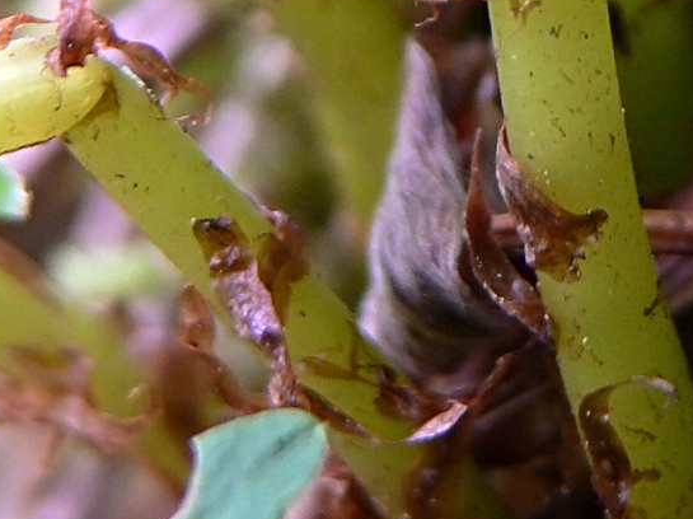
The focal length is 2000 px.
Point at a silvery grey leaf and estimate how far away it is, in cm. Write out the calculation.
Pixel: (424, 241)
Opposite edges: (411, 40), (429, 373)
Apparent size = √((429 - 411)² + (373 - 40)²) = 333 px
Actual size ≈ 1.2 cm
Depth = focal length × actual size / apparent size = 2000 × 1.2 / 333 = 7.2 cm
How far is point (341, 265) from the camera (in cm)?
9.6
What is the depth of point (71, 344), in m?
0.08
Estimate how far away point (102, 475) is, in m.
0.10
